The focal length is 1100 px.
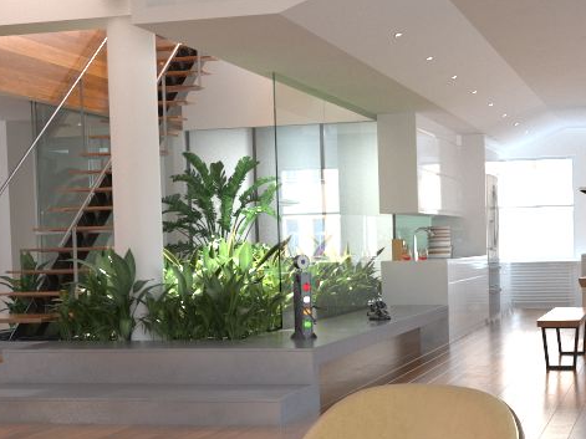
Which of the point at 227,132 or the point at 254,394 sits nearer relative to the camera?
the point at 254,394

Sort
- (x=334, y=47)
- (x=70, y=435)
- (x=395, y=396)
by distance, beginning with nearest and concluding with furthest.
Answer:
(x=395, y=396), (x=70, y=435), (x=334, y=47)

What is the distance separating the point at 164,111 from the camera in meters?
9.85

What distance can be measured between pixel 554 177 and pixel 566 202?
1.30 ft

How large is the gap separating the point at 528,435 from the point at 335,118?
15.6 feet

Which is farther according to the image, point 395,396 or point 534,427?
point 534,427

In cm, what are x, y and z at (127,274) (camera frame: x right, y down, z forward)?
(-111, 38, 760)

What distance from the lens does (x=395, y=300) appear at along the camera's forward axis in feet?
35.7

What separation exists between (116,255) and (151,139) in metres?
0.86

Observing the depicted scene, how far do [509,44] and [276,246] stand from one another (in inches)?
95.3

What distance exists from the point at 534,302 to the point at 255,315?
8.37 m

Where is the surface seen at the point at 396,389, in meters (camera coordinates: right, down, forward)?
(0.19, 0.31, 1.98)

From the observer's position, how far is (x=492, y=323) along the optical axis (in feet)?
42.1

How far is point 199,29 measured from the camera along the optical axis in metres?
6.62

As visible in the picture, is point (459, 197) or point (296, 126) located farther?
point (459, 197)

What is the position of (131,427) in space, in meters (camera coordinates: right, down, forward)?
(-0.90, 1.17, 6.23)

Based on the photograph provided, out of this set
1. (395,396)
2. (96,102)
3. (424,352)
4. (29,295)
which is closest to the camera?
(395,396)

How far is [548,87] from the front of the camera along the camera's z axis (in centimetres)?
1112

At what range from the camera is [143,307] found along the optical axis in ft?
25.3

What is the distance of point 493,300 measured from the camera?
526 inches

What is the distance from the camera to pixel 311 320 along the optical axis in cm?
736

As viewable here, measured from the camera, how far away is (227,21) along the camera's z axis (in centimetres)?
641

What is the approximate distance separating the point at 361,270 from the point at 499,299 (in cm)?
416
